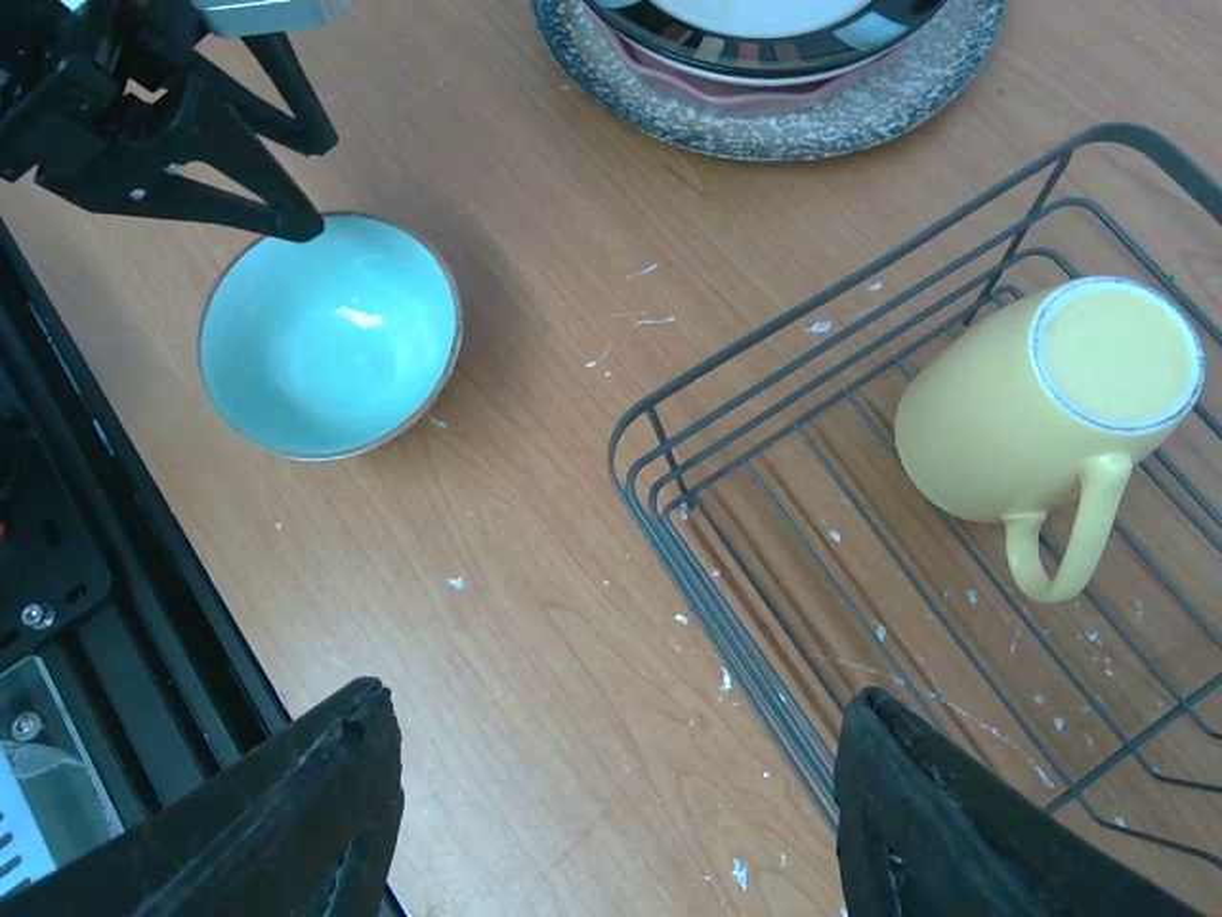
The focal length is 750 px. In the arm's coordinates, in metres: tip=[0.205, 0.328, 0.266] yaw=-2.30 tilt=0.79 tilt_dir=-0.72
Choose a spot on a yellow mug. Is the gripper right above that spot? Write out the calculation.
Yellow mug: pixel (1037, 411)
Where the gripper would land: (632, 698)
Gap right in the image ≈ 0.138 m
Gap up in the image ≈ 0.091 m
Image right, in the arm's axes = (cos(yaw), sin(yaw)) = (cos(-2.30), sin(-2.30)) = (-0.666, -0.746)
Image up, in the arm's axes = (-sin(yaw), cos(yaw)) = (0.746, -0.666)
Move = gap right × image right + gap up × image up = 0.138 × (-0.666, -0.746) + 0.091 × (0.746, -0.666) = (-0.024, -0.164) m
Target = tip + move = (0.205, 0.328) + (-0.024, -0.164) = (0.181, 0.164) m
Distance to move = √((-0.024)² + (-0.164)²) = 0.166 m
Lined up (within 0.02 m)? 0.166 ≥ 0.02, so no
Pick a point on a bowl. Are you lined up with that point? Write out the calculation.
Bowl: pixel (329, 333)
Where the gripper would land: (632, 698)
Gap right in the image ≈ -0.148 m
Gap up in the image ≈ 0.172 m
Image right, in the arm's axes = (cos(yaw), sin(yaw)) = (cos(-2.30), sin(-2.30)) = (-0.666, -0.746)
Image up, in the arm's axes = (-sin(yaw), cos(yaw)) = (0.746, -0.666)
Move = gap right × image right + gap up × image up = -0.148 × (-0.666, -0.746) + 0.172 × (0.746, -0.666) = (0.227, -0.004) m
Target = tip + move = (0.205, 0.328) + (0.227, -0.004) = (0.432, 0.324) m
Distance to move = √(0.227² + (-0.004)²) = 0.227 m
Lined up (within 0.02 m)? 0.227 ≥ 0.02, so no
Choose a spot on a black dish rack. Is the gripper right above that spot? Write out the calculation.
Black dish rack: pixel (757, 472)
Where the gripper would land: (632, 698)
Gap right in the image ≈ 0.059 m
Gap up in the image ≈ 0.099 m
Image right, in the arm's axes = (cos(yaw), sin(yaw)) = (cos(-2.30), sin(-2.30)) = (-0.666, -0.746)
Image up, in the arm's axes = (-sin(yaw), cos(yaw)) = (0.746, -0.666)
Move = gap right × image right + gap up × image up = 0.059 × (-0.666, -0.746) + 0.099 × (0.746, -0.666) = (0.035, -0.110) m
Target = tip + move = (0.205, 0.328) + (0.035, -0.110) = (0.240, 0.218) m
Distance to move = √(0.035² + (-0.110)²) = 0.115 m
Lined up (within 0.02 m)? 0.115 ≥ 0.02, so no
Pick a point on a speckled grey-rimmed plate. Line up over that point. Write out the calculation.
Speckled grey-rimmed plate: pixel (927, 71)
Where the gripper would land: (632, 698)
Gap right in the image ≈ 0.169 m
Gap up in the image ≈ 0.330 m
Image right, in the arm's axes = (cos(yaw), sin(yaw)) = (cos(-2.30), sin(-2.30)) = (-0.666, -0.746)
Image up, in the arm's axes = (-sin(yaw), cos(yaw)) = (0.746, -0.666)
Move = gap right × image right + gap up × image up = 0.169 × (-0.666, -0.746) + 0.330 × (0.746, -0.666) = (0.134, -0.346) m
Target = tip + move = (0.205, 0.328) + (0.134, -0.346) = (0.339, -0.018) m
Distance to move = √(0.134² + (-0.346)²) = 0.371 m
Lined up to begin with (within 0.02 m)? 0.371 ≥ 0.02, so no
